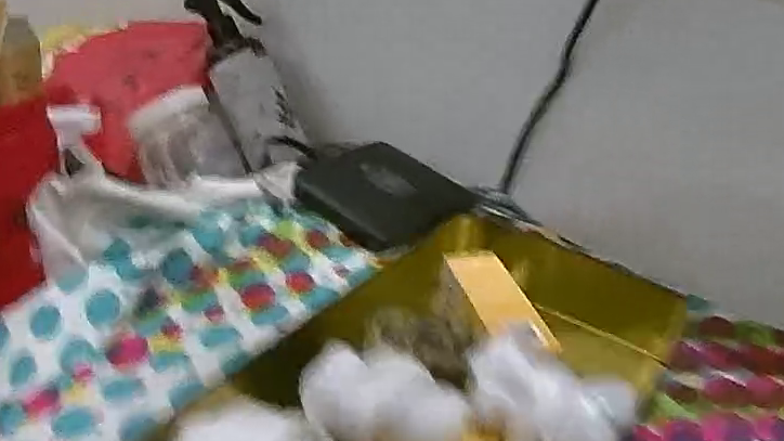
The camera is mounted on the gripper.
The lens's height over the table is 9.7 in.
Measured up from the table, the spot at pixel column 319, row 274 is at 0.0 in.
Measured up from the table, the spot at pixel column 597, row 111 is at 4.1 in.
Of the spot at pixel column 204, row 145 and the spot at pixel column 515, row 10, the spot at pixel column 204, row 145 is lower.
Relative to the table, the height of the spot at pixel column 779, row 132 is 5.2 in.
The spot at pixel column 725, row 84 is 6.0 in above the table.
